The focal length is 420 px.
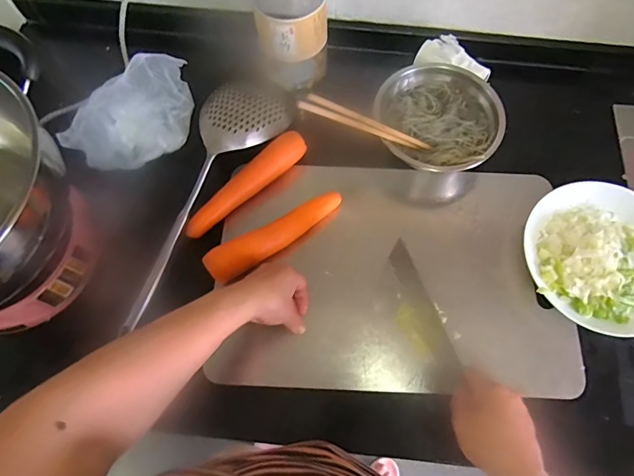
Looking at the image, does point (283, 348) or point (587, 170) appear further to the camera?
point (587, 170)

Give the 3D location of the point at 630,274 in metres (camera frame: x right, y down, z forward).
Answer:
(0.374, 0.043, 0.487)

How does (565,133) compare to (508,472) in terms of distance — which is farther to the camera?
(565,133)

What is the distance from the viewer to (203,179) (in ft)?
1.813

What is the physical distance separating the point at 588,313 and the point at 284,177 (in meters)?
0.416

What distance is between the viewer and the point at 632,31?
23.23 inches

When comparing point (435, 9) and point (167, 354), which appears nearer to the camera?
point (167, 354)

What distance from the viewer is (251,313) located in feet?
1.377

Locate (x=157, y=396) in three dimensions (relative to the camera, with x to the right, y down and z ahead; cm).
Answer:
(-12.2, 12.2, 33.3)

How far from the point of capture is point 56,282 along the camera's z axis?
49.9cm

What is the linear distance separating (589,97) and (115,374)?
0.694 m

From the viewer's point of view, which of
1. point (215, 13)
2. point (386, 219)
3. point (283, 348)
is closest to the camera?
point (283, 348)

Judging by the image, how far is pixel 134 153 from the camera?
0.584 m

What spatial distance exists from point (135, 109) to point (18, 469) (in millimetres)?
451

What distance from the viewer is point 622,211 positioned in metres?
0.541

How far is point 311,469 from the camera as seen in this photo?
1.128 ft

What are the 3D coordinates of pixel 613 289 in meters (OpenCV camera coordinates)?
(0.347, 0.061, 0.479)

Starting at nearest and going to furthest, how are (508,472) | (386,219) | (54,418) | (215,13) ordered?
(54,418) < (508,472) < (386,219) < (215,13)

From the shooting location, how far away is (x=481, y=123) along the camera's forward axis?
1.882 ft

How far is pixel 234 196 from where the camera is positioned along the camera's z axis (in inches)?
21.88

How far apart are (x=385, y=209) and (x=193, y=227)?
9.98 inches

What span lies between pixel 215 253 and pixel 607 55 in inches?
24.56

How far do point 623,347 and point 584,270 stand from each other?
10.3 cm
